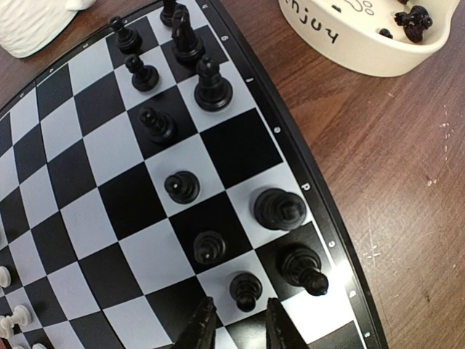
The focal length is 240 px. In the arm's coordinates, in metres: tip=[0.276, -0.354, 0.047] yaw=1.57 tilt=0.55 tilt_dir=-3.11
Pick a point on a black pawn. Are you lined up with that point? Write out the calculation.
Black pawn: pixel (245, 289)
Going straight down, the gripper lands at: (241, 304)
Error right in the picture ≈ 0.002 m
Error up in the picture ≈ 0.005 m
Picture right, in the arm's axes = (cos(yaw), sin(yaw)) = (cos(1.57), sin(1.57)) = (0.001, 1.000)
Picture up, in the arm's axes = (-sin(yaw), cos(yaw)) = (-1.000, 0.001)
Move = error right × picture right + error up × picture up = 0.002 × (0.001, 1.000) + 0.005 × (-1.000, 0.001) = (-0.005, 0.002) m
New position = tip + move = (0.276, -0.354) + (-0.005, 0.002) = (0.271, -0.352) m
Length of the move = √((-0.005)² + 0.002²) = 0.005 m
Lined up (within 0.02 m)? 0.005 < 0.02, so yes
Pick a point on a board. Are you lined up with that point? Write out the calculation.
Board: pixel (97, 254)
Going straight down, the gripper lands at: (241, 304)
Error right in the picture ≈ -0.079 m
Error up in the picture ≈ 0.015 m
Picture right, in the arm's axes = (cos(yaw), sin(yaw)) = (cos(1.57), sin(1.57)) = (0.001, 1.000)
Picture up, in the arm's axes = (-sin(yaw), cos(yaw)) = (-1.000, 0.001)
Move = error right × picture right + error up × picture up = -0.079 × (0.001, 1.000) + 0.015 × (-1.000, 0.001) = (-0.015, -0.079) m
New position = tip + move = (0.276, -0.354) + (-0.015, -0.079) = (0.261, -0.433) m
Length of the move = √((-0.015)² + (-0.079)²) = 0.080 m
Lined up (within 0.02 m)? 0.080 ≥ 0.02, so no
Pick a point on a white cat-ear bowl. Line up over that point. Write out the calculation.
White cat-ear bowl: pixel (346, 36)
Going straight down, the gripper lands at: (241, 304)
Error right in the picture ≈ 0.058 m
Error up in the picture ≈ 0.135 m
Picture right, in the arm's axes = (cos(yaw), sin(yaw)) = (cos(1.57), sin(1.57)) = (0.001, 1.000)
Picture up, in the arm's axes = (-sin(yaw), cos(yaw)) = (-1.000, 0.001)
Move = error right × picture right + error up × picture up = 0.058 × (0.001, 1.000) + 0.135 × (-1.000, 0.001) = (-0.135, 0.058) m
New position = tip + move = (0.276, -0.354) + (-0.135, 0.058) = (0.141, -0.296) m
Length of the move = √((-0.135)² + 0.058²) = 0.147 m
Lined up to begin with (within 0.02 m)? 0.147 ≥ 0.02, so no
